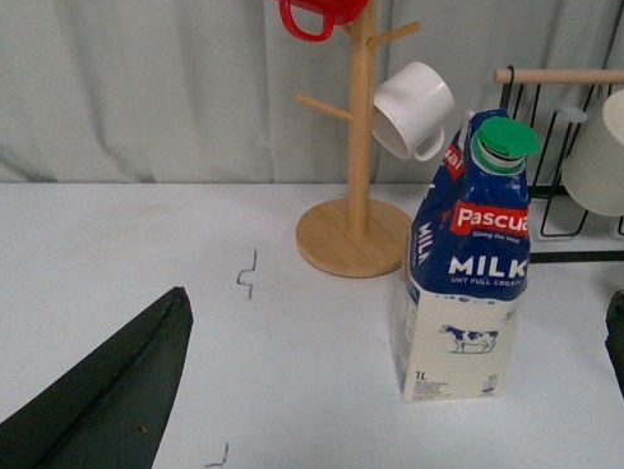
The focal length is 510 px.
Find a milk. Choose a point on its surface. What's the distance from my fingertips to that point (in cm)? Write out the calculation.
Where the fingertips would meet: at (387, 294), depth ≈ 10.2 cm
Milk: at (465, 257), depth ≈ 29.5 cm
Forward = object depth − fingertip depth = 29.5 − 10.2 = 19.3 cm
Right of the fingertips ≈ 6.2 cm
Down from the fingertips ≈ 2.0 cm
Distance = √(forward² + right² + down²) = √(19.3² + 6.2² + 2.0²) = 20.4 cm
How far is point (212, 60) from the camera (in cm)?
52.1
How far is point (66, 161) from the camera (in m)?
0.599
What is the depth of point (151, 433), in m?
0.085
